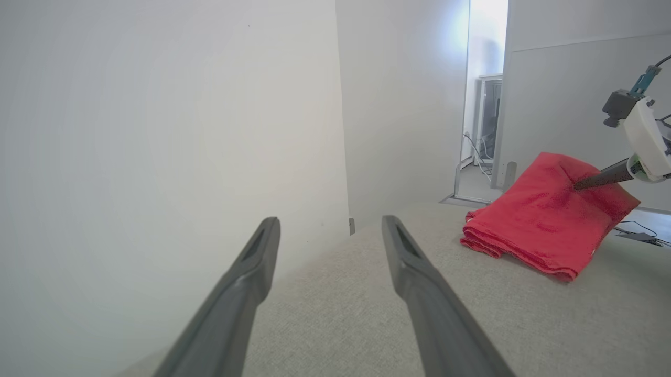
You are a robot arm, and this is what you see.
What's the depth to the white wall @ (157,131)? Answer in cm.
33.7 centimeters.

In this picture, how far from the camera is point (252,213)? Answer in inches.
18.5 inches.

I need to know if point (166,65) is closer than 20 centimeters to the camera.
Nope.

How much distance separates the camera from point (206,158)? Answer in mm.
397 millimeters.

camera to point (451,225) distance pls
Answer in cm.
43.3 centimeters.

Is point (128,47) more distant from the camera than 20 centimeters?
Yep.

